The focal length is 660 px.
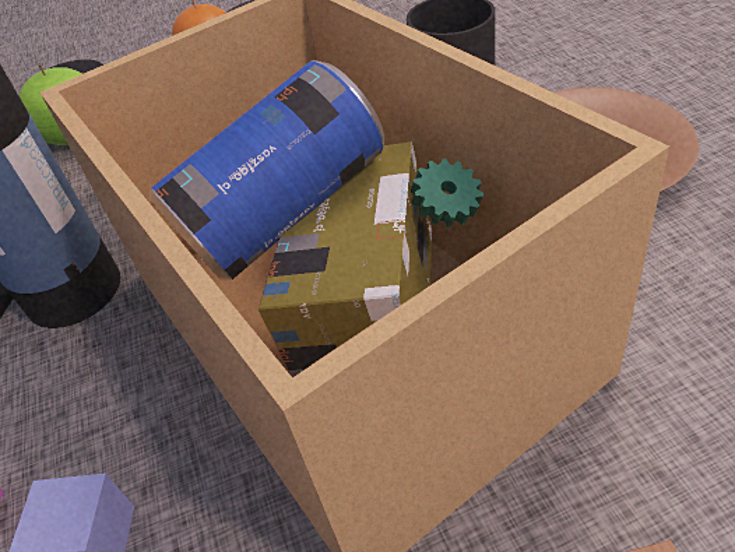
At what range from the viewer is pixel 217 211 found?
1.084 ft

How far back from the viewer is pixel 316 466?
252mm

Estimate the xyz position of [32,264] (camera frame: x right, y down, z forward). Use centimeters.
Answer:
(-23.1, -0.8, 45.4)

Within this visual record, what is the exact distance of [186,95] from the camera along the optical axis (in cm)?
45.3

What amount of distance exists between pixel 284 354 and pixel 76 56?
0.67 m

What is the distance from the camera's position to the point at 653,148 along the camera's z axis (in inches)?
11.26

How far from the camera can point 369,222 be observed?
0.35 m

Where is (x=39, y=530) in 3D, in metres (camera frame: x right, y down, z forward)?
(-0.169, 0.131, 0.344)

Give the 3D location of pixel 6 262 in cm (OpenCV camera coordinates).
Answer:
(-24.7, -1.0, 44.9)

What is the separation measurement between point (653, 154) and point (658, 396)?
172 mm

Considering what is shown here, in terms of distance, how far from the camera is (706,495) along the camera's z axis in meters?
0.35

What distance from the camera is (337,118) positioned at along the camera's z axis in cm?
34.4

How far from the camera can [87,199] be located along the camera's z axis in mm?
611

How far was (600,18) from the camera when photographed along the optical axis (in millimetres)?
710
